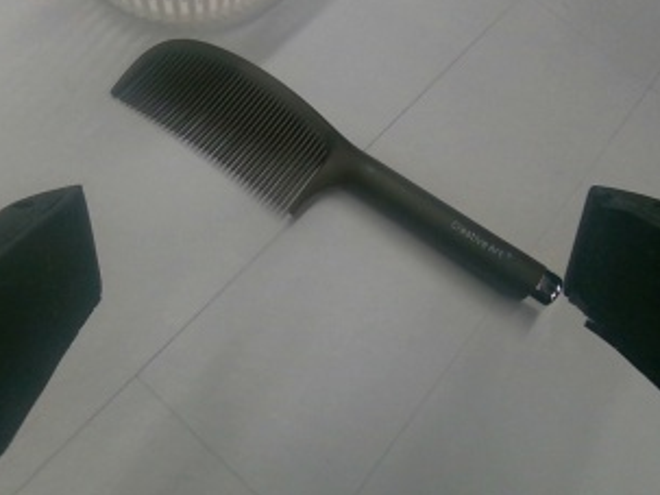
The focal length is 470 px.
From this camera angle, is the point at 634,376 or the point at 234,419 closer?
the point at 234,419

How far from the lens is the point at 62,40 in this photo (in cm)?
21.8

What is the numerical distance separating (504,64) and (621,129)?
7.4 cm

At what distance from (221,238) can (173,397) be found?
0.068 metres

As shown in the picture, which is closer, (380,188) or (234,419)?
(234,419)

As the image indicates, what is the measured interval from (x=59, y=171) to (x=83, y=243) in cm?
14.4

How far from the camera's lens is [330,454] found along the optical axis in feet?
0.601

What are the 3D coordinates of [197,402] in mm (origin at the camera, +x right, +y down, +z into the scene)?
(-51, 60, 180)

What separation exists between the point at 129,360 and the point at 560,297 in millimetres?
193

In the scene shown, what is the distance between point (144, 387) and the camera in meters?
0.177

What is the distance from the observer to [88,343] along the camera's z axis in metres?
0.178

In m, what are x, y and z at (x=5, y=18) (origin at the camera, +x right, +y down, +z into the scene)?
(-0.155, -0.110, 0.216)

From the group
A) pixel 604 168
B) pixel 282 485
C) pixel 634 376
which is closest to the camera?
pixel 282 485

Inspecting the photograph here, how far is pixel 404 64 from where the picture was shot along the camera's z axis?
0.834 feet

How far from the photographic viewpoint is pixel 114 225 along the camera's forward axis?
0.195 m

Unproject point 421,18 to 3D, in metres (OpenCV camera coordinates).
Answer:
(0.051, -0.128, 0.267)

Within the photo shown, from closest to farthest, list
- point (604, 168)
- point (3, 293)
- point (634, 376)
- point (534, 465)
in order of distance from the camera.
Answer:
point (3, 293) < point (534, 465) < point (634, 376) < point (604, 168)

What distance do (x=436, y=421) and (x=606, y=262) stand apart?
13.3 cm

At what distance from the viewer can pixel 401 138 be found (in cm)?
23.8

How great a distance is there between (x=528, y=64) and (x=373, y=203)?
132 mm

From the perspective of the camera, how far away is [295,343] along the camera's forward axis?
7.66 inches

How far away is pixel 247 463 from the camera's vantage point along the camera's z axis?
0.578 ft

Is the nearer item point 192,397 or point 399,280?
point 192,397
